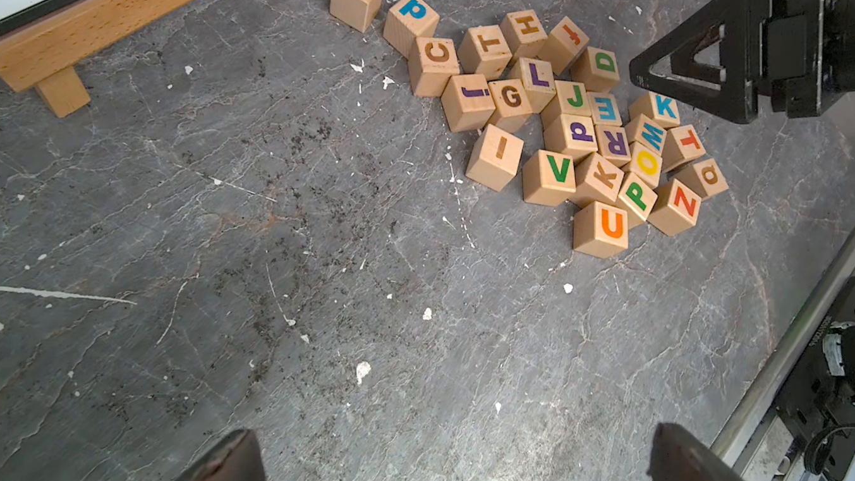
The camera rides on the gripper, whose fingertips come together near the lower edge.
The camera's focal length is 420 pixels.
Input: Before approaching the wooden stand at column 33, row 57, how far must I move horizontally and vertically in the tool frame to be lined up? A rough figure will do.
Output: The gripper should go 20 cm to the left and 6 cm up.
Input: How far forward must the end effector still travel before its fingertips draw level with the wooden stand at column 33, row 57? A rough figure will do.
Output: It's 15 cm.
